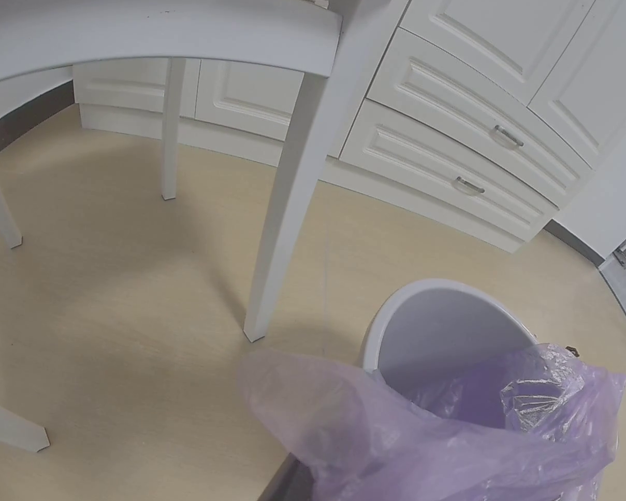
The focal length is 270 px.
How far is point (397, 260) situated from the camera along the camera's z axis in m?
0.633

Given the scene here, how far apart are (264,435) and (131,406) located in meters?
0.175

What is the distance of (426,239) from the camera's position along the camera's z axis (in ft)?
2.464

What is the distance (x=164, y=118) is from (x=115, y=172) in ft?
0.822

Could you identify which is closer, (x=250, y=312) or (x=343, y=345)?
(x=250, y=312)

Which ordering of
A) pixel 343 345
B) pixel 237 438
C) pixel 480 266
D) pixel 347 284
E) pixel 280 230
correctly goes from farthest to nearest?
pixel 480 266
pixel 347 284
pixel 343 345
pixel 237 438
pixel 280 230

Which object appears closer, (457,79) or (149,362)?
(149,362)

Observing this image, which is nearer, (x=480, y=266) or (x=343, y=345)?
(x=343, y=345)

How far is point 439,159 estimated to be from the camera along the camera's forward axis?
699 millimetres

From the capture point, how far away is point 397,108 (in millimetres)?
617

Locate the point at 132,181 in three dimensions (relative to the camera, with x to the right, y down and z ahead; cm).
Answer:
(-41.8, -17.1, 56.0)

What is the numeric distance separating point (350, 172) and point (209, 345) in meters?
0.604

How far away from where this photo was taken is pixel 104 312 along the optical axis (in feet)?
1.105

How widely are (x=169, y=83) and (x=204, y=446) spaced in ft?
1.764

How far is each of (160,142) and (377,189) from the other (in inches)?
25.64

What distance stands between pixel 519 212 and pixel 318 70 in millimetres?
944

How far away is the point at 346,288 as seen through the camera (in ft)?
1.702

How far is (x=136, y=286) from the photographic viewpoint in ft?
1.263

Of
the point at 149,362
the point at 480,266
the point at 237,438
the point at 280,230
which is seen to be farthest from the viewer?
the point at 480,266

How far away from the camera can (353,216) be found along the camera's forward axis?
0.709 m

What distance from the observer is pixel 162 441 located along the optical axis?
24.7 centimetres

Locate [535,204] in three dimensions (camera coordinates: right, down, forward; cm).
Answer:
(75.2, -18.4, 74.5)

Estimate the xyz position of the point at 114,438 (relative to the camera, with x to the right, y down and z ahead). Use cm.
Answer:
(-24.5, 21.3, 22.9)
